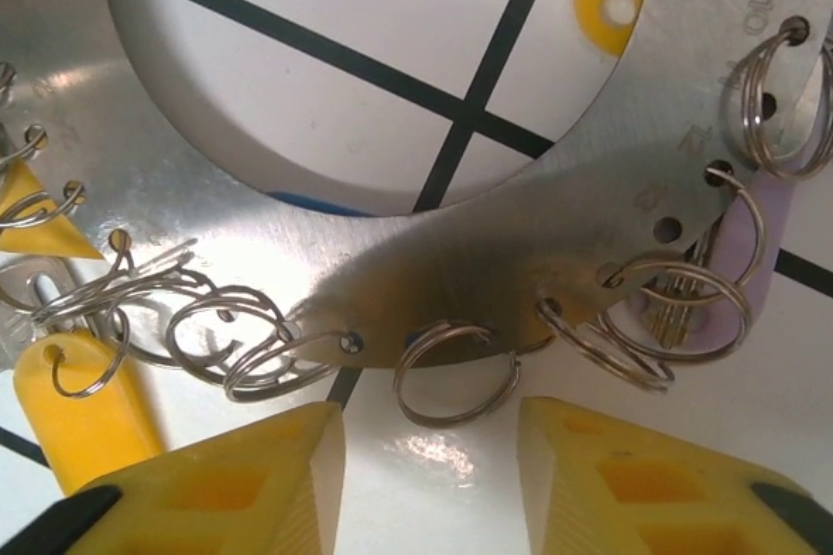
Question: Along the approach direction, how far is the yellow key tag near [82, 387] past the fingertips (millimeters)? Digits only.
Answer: 14

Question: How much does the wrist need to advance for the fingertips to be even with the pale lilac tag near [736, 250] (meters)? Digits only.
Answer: 0.015

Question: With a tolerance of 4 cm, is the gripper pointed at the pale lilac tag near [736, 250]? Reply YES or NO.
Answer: NO

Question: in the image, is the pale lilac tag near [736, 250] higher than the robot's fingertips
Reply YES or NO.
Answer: YES

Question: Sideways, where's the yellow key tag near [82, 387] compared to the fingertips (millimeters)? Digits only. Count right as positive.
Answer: -68

